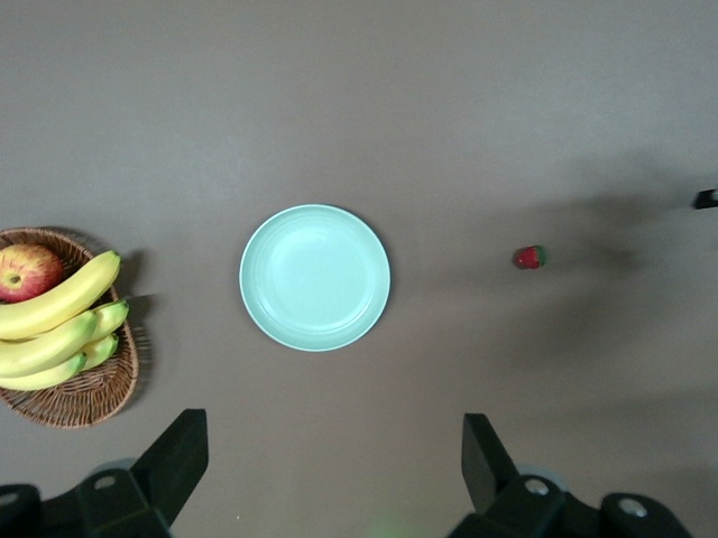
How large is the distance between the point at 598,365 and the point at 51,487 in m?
0.839

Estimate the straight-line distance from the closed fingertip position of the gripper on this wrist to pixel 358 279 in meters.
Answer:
0.435

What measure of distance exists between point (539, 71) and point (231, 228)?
17.73 inches

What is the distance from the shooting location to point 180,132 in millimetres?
554

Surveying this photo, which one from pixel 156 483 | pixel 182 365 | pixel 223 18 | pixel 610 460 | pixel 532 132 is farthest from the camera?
pixel 610 460

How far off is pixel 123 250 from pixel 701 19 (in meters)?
0.808

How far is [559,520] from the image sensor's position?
0.096 metres

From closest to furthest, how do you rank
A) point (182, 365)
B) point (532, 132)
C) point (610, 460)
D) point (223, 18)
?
point (223, 18) < point (532, 132) < point (182, 365) < point (610, 460)

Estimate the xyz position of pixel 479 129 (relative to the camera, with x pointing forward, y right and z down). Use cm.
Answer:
(56.8, 15.3, -18.9)

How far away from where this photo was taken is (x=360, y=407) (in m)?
0.640

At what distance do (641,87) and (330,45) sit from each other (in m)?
0.409

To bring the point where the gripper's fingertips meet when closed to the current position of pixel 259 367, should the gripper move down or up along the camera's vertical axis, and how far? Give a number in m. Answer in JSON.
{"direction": "down", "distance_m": 0.071}

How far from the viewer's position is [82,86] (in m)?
0.538

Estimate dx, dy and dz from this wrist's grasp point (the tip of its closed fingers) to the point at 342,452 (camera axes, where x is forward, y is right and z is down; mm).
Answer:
(489, -19, 207)

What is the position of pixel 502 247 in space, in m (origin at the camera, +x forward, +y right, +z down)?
(0.601, 0.193, -0.037)

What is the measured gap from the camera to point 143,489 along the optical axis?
0.363ft

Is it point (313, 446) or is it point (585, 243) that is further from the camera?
point (313, 446)

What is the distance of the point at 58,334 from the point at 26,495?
0.493 m

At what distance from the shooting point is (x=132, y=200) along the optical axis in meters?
0.568

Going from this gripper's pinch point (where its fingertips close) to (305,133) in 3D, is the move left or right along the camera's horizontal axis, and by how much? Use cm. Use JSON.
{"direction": "left", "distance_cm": 6.3}

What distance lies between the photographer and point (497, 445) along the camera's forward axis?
0.127m

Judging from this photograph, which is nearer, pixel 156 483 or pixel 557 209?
pixel 156 483

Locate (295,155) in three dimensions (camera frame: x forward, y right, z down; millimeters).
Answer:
(565, -87, -154)

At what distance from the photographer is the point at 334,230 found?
1.910ft

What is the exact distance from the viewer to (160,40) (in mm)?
531

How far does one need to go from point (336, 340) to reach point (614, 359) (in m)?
0.414
